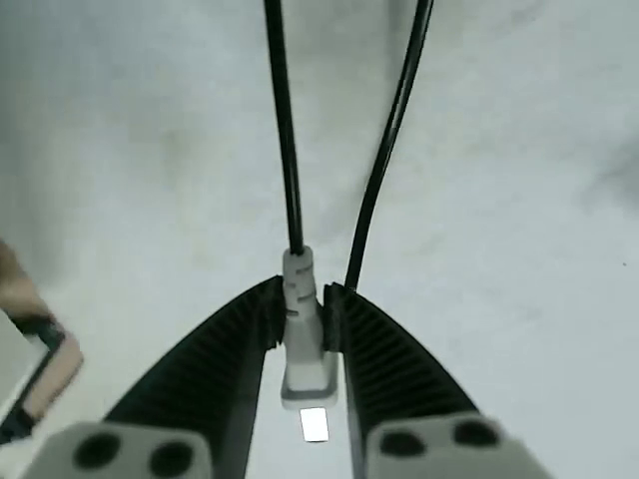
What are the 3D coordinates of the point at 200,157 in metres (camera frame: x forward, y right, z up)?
(0.179, -0.045, 0.030)

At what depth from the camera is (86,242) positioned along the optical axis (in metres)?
0.191

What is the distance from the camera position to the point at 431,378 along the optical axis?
94 mm

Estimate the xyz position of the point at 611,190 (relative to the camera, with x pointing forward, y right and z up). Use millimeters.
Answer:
(204, 133, 20)

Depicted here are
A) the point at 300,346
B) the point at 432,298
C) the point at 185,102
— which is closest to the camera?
the point at 300,346

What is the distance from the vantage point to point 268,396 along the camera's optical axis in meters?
0.244

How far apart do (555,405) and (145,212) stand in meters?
0.244

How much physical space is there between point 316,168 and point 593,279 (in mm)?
150

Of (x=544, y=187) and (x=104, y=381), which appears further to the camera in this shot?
(x=104, y=381)

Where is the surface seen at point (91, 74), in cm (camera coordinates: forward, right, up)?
(16.3, -8.0, 5.7)

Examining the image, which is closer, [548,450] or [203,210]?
[203,210]

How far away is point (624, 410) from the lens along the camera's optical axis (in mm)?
267

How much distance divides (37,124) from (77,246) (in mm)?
51

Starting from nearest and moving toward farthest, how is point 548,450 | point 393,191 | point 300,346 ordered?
point 300,346, point 393,191, point 548,450

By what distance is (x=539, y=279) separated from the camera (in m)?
0.221

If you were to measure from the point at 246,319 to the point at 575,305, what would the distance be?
0.190 metres

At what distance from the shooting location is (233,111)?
17.3 centimetres

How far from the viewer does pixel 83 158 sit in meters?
0.176

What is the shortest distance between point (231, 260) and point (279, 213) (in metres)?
0.031

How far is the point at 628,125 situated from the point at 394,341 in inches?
6.28

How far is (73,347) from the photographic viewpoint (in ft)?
0.704

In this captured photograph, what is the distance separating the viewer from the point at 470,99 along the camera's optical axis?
0.591ft

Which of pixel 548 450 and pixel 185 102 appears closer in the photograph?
pixel 185 102
